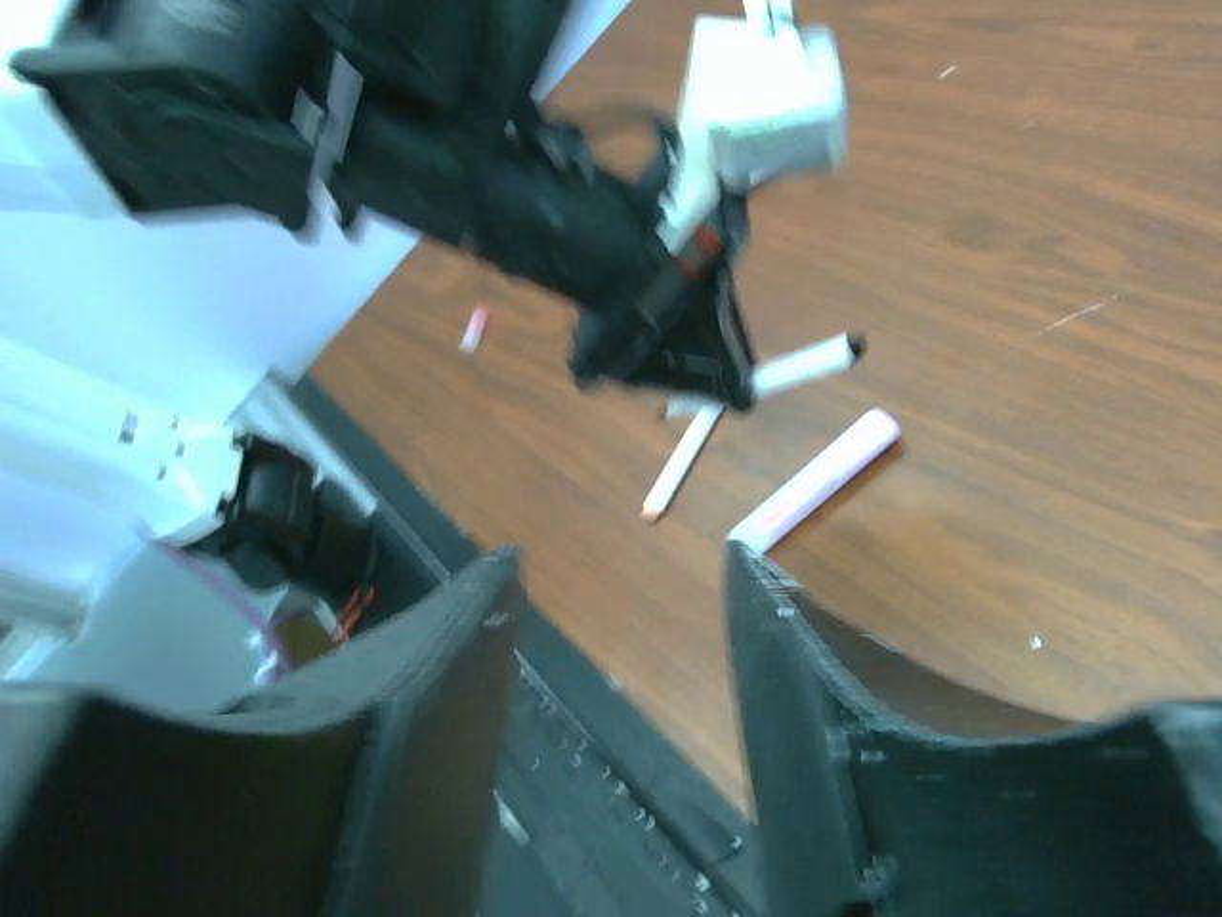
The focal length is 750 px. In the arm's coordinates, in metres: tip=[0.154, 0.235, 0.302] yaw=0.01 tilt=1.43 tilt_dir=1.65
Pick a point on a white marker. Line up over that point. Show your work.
White marker: pixel (875, 430)
Where the gripper would land: (875, 773)
Offset right in the image ≈ 0.033 m
Offset up in the image ≈ 0.182 m
Image right, in the arm's axes = (cos(yaw), sin(yaw)) = (cos(0.01), sin(0.01)) = (1.000, 0.010)
Image up, in the arm's axes = (-sin(yaw), cos(yaw)) = (-0.010, 1.000)
Move = offset right · image right + offset up · image up = 0.033 · (1.000, 0.010) + 0.182 · (-0.010, 1.000) = (0.031, 0.182) m
Goal = tip + move = (0.154, 0.235) + (0.031, 0.182) = (0.185, 0.417) m
Distance to move = √(0.031² + 0.182²) = 0.185 m
Already lined up (within 0.02 m)? 0.185 ≥ 0.02, so no
